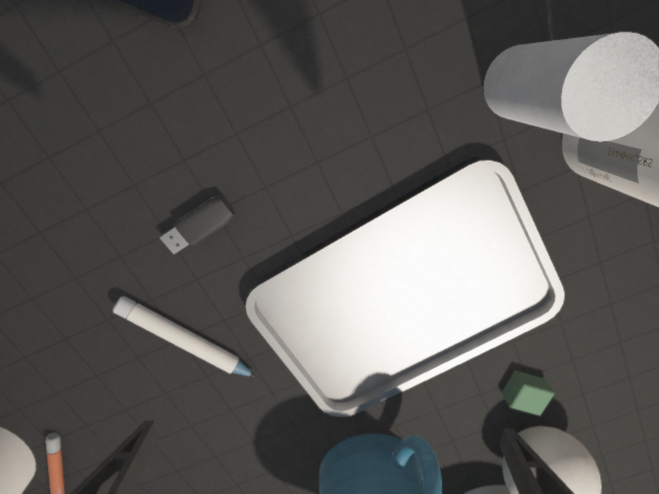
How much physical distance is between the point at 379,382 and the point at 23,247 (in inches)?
8.91

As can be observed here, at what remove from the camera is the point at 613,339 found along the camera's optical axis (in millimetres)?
277

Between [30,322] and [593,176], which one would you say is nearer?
[593,176]

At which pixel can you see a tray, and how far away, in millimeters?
[409, 289], 257 millimeters

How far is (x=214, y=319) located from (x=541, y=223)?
20.0 cm

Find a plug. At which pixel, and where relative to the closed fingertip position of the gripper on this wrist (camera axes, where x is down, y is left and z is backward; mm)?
[199,223], offset (-69, 69, -99)

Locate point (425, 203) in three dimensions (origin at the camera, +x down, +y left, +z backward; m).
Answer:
(-0.024, -0.053, -0.237)

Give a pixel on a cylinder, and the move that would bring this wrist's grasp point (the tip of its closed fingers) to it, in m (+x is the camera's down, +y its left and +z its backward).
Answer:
(578, 84), offset (-0.112, -0.084, -0.014)

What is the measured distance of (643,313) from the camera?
0.887 ft

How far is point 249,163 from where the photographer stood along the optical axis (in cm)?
22.9

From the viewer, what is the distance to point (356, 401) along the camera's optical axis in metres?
0.28

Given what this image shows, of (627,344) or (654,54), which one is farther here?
(627,344)

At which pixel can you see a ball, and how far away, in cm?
(560, 459), 26.1 cm

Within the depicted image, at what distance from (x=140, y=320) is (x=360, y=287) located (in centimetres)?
13.0

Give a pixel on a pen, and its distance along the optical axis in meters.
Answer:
[180, 337], 0.258 meters

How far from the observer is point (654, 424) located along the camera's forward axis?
306 mm

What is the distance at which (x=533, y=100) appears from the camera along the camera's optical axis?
16.8cm

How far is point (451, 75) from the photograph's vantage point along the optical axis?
0.21 metres

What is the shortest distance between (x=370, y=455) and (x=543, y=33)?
0.864 feet

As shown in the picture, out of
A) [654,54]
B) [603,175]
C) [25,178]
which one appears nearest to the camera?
[654,54]

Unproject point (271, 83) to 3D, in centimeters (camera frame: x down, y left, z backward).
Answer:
(-8.1, 2.9, -21.5)

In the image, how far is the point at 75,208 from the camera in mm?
237

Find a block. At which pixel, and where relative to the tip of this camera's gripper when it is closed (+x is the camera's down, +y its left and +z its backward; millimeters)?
(527, 392), offset (35, -125, -140)
